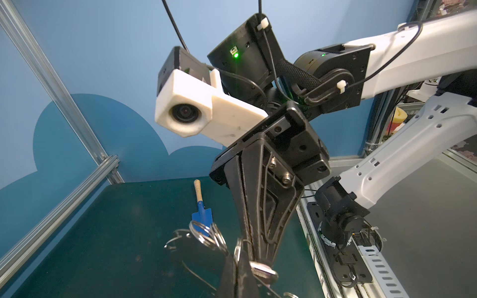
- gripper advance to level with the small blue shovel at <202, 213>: 32.8 cm
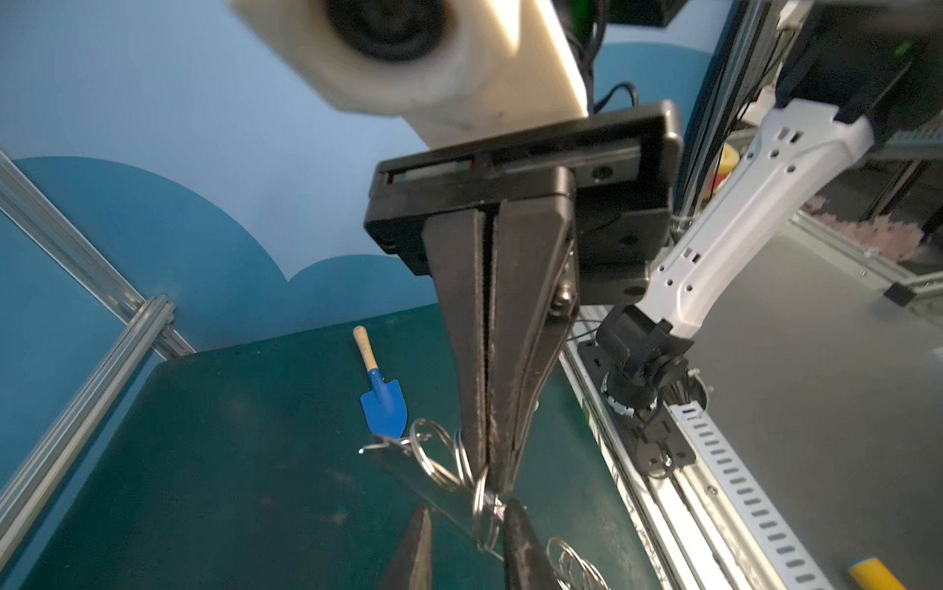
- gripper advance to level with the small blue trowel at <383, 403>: 33.2 cm
